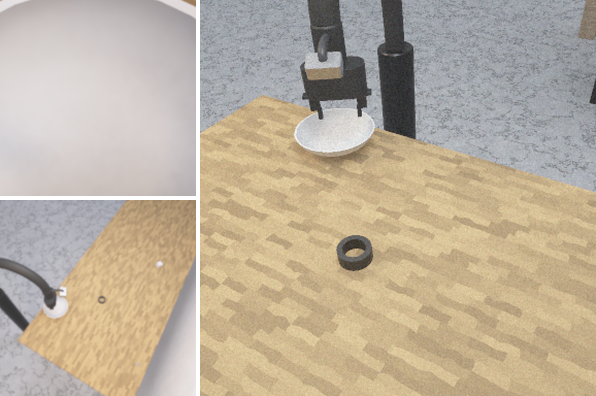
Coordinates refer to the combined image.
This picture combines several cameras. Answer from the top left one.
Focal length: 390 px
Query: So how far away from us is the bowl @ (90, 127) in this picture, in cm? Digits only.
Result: 16.9
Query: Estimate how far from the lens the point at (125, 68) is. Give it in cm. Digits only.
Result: 16.3
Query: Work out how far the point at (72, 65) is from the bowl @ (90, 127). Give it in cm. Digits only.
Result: 2.8
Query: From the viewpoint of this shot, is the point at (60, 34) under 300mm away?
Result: yes
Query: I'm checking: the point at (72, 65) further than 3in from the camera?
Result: yes
